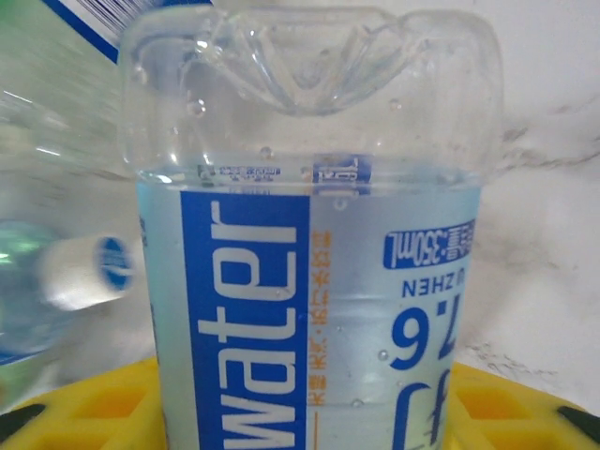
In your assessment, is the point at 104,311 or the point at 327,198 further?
the point at 104,311

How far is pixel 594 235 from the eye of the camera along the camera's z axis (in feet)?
0.602

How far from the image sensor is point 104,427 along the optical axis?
58 millimetres

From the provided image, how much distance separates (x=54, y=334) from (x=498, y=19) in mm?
280

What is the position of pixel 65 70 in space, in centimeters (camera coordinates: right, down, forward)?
(-11.7, -7.9, 18.3)

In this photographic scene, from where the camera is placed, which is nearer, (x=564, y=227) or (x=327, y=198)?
(x=327, y=198)

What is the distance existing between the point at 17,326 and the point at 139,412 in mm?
127

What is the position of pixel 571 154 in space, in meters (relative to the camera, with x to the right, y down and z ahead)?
(0.133, -0.036, 0.178)

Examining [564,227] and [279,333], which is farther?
[564,227]

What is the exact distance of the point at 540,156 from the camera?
0.588 feet

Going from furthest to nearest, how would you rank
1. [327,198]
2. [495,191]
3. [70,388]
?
[495,191]
[70,388]
[327,198]

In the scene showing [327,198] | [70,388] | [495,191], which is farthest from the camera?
[495,191]

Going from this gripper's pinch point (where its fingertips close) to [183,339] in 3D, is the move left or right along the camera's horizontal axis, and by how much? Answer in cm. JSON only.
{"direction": "left", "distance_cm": 1.8}

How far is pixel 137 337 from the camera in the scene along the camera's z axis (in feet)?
0.660

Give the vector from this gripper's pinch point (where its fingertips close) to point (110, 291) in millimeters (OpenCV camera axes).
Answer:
(-83, -9, 67)

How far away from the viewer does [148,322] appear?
0.654 ft

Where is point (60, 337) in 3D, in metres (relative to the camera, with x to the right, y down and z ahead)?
(-0.133, 0.061, 0.203)

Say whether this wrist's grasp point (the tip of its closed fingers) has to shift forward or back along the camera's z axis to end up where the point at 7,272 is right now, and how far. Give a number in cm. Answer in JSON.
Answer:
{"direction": "forward", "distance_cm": 6.0}

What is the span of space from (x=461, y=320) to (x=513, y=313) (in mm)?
27

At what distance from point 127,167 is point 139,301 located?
2.81 inches

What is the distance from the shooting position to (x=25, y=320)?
0.508 ft

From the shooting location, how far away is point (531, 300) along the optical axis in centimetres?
19.0

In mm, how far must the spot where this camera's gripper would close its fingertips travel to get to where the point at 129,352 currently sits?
148

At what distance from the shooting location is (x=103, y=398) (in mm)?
70

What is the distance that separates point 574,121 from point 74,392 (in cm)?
22.1

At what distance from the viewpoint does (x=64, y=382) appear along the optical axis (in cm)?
20.7

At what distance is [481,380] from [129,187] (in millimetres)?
177
